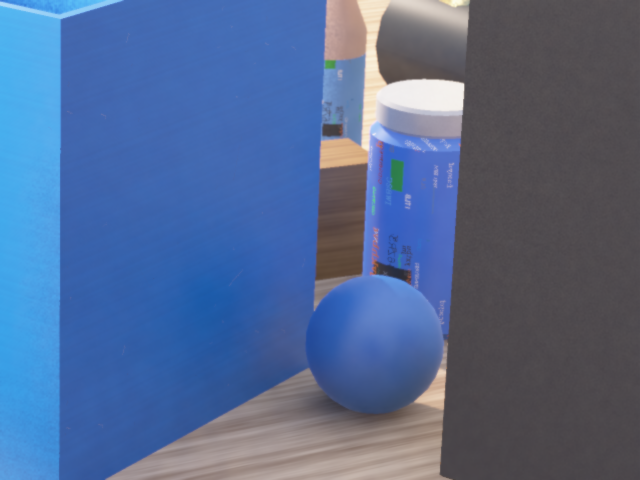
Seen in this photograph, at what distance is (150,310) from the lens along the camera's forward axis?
3.538 feet

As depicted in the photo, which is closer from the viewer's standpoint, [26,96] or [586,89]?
[586,89]

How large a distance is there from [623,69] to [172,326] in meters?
0.341

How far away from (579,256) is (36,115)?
26.5cm

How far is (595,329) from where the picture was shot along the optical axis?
85.2 centimetres

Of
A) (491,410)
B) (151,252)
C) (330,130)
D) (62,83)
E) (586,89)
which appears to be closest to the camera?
(586,89)

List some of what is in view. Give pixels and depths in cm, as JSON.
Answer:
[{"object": "ball", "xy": [374, 344], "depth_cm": 112.0}]

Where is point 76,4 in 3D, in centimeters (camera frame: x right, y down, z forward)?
(-12.5, -12.1, 122.7)

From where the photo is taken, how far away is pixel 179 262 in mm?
1089

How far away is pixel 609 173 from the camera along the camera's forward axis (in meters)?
0.832

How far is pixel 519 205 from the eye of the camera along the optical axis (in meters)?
0.856

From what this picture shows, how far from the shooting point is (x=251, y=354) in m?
1.159

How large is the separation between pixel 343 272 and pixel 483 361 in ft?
1.482

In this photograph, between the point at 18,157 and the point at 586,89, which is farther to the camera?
the point at 18,157

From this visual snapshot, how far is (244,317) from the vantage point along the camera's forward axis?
1147 mm

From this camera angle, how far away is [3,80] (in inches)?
39.52

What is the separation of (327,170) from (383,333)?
20.3 centimetres

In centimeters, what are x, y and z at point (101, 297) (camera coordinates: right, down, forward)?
(-9.5, 2.5, 104.4)
